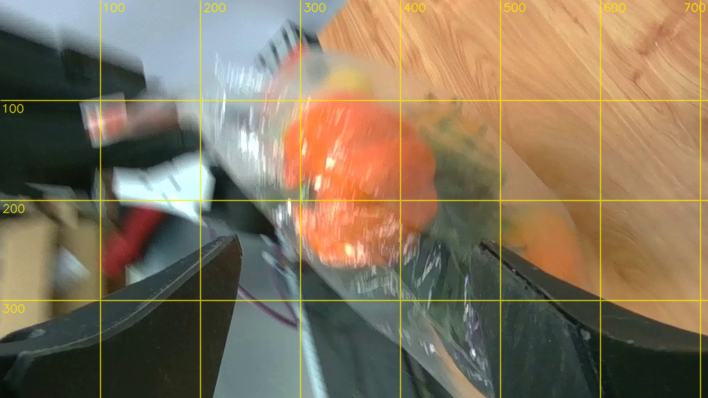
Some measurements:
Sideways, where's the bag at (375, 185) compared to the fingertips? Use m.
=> 0.009 to the right
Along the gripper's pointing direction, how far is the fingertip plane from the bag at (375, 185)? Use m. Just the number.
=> 0.042
